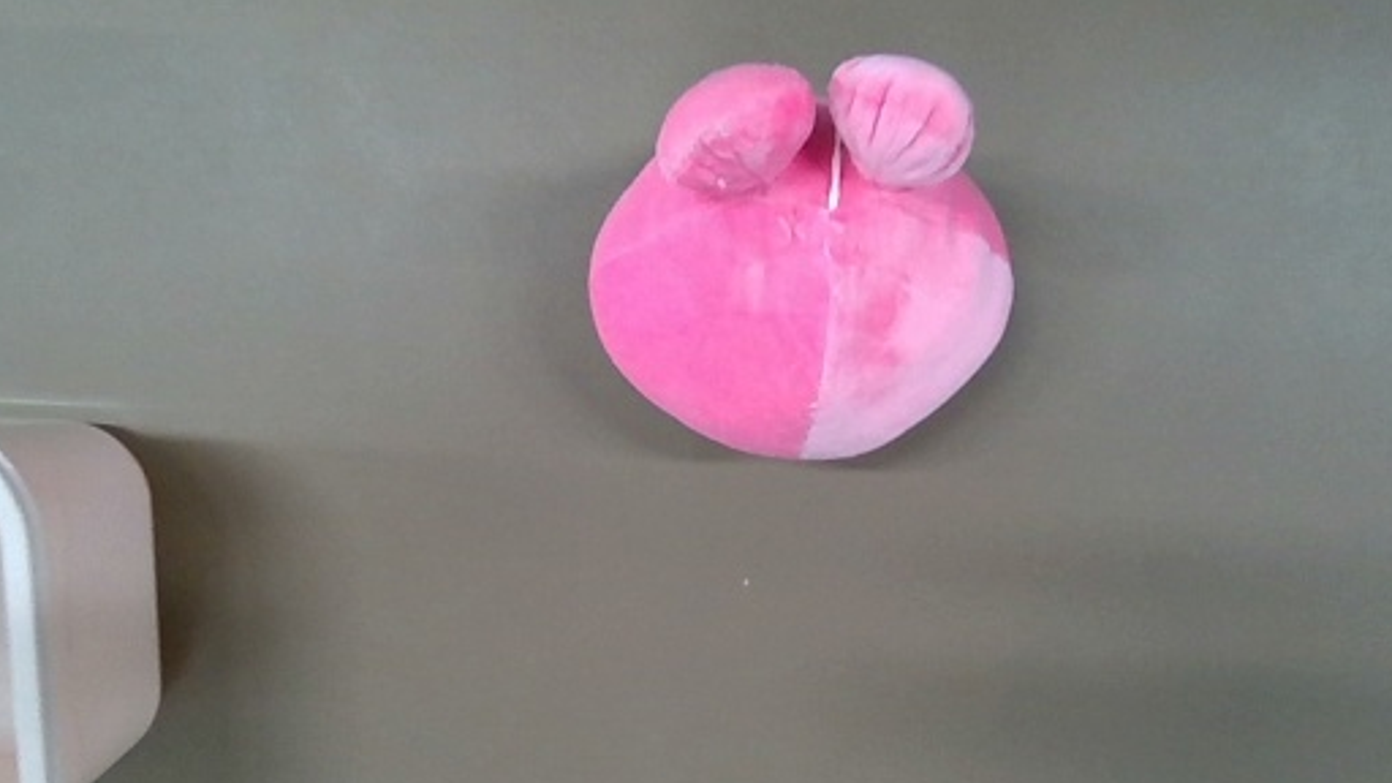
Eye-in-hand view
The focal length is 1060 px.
<question>narrower than 40 cm, the toy near (x=803, y=267)?</question>
<answer>yes</answer>
